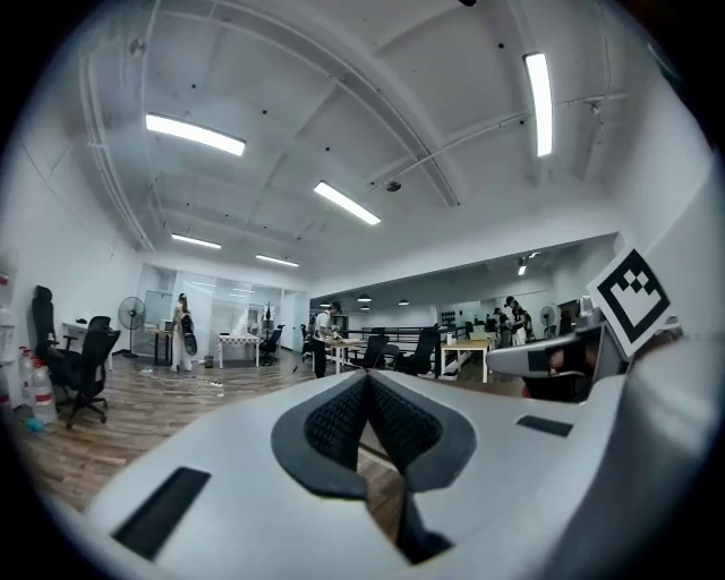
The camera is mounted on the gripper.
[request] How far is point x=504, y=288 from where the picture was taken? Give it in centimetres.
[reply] 407.8
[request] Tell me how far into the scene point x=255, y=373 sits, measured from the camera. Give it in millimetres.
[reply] 3105
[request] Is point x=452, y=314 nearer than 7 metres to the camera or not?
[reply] yes
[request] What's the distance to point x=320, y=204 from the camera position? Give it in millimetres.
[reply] 3353
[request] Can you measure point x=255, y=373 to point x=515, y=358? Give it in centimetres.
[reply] 423.6
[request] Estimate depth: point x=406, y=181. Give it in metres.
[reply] 2.637
